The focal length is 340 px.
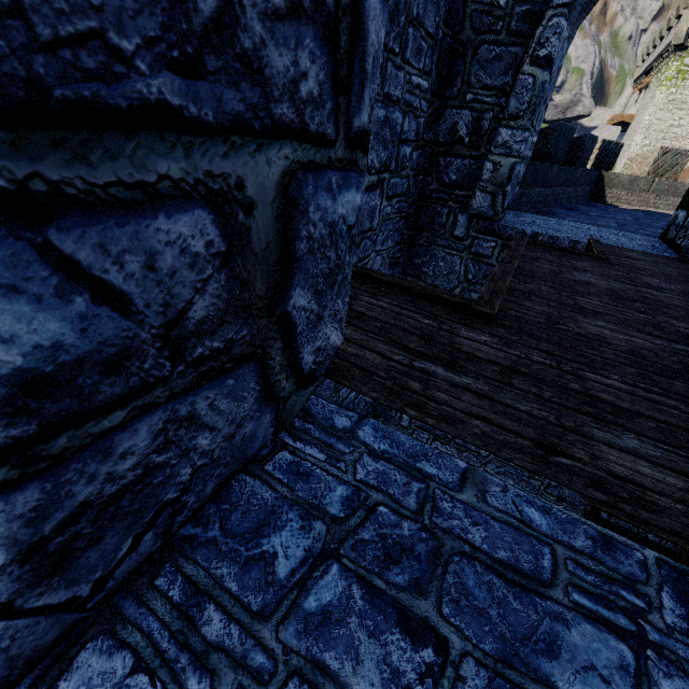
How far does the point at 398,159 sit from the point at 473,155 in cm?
160

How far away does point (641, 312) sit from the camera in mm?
3061

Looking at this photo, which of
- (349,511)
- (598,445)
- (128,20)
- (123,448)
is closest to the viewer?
(128,20)

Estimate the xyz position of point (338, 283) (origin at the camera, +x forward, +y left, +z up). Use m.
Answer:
(1.34, 0.02, 0.24)

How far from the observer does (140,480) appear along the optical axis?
80 cm

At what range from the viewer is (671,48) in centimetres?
2708

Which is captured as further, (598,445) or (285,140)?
(598,445)

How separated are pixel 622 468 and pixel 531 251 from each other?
3.85 metres

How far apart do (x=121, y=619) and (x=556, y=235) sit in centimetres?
710

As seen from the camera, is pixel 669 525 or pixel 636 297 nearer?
pixel 669 525

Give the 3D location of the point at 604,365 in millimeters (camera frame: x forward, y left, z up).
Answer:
(2160, -1630, -132)

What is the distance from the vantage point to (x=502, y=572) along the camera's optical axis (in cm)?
103

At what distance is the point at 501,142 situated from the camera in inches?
219

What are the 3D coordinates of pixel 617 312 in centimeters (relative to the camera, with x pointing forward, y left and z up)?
(299, -237, 28)

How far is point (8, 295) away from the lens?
0.47 m

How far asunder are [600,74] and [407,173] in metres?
107

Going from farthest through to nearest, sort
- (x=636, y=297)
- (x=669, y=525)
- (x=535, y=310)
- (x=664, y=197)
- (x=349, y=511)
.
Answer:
(x=664, y=197)
(x=636, y=297)
(x=535, y=310)
(x=669, y=525)
(x=349, y=511)

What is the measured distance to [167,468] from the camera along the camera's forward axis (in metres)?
0.86

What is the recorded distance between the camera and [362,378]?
173 centimetres

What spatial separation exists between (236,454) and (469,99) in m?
6.84

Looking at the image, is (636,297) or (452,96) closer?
(636,297)

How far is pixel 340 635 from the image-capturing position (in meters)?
0.85

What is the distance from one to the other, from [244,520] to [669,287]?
4.99 metres
